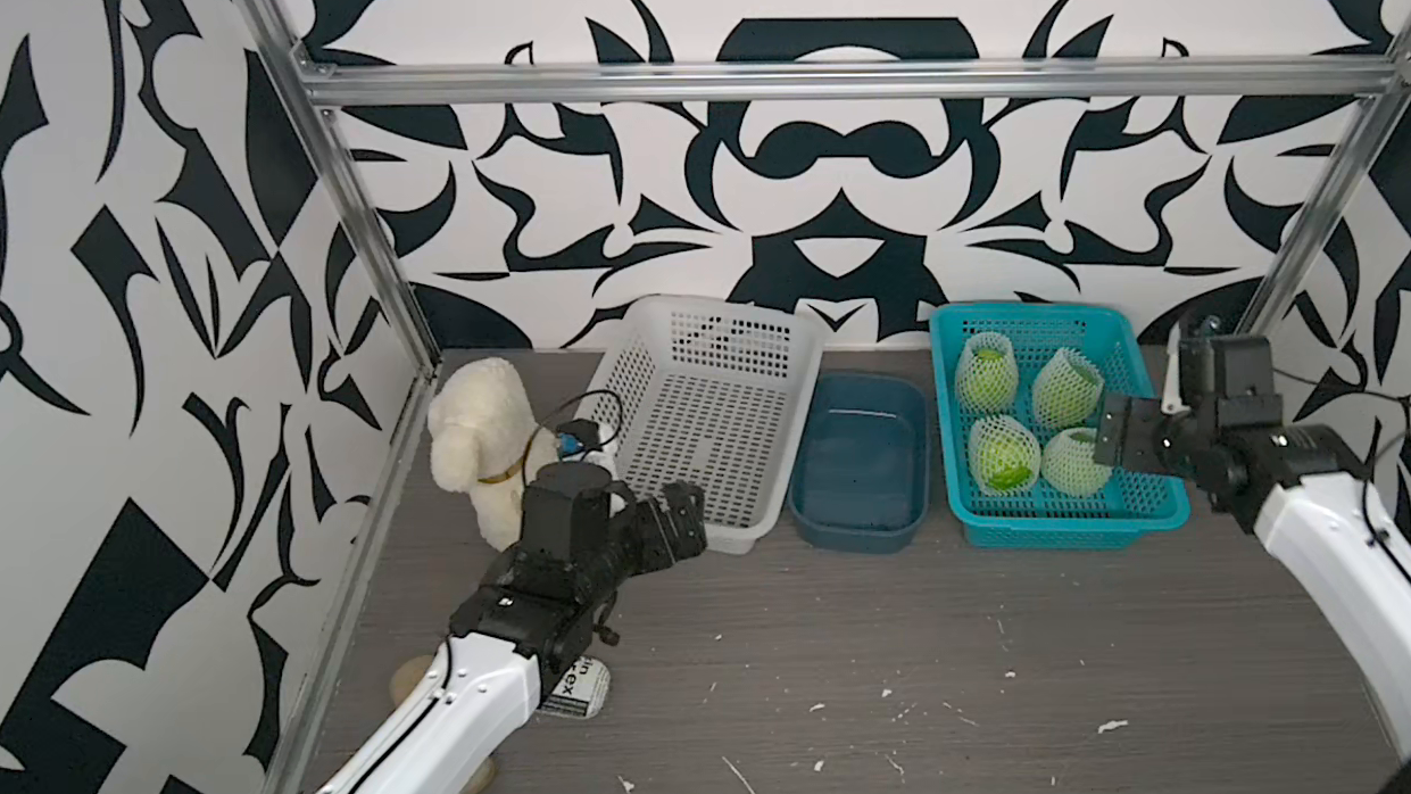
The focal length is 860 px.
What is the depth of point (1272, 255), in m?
1.154
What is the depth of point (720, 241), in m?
1.135
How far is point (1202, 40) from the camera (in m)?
0.936
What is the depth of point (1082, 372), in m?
1.102
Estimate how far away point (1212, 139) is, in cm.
102.5
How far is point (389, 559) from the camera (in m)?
1.028
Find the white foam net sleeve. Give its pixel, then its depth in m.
(986, 370), 1.095 m
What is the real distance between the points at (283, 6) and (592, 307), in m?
0.481
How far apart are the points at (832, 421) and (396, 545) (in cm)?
56.2
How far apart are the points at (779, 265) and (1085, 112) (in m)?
0.417
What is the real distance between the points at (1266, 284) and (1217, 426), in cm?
66.2
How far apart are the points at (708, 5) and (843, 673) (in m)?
0.719
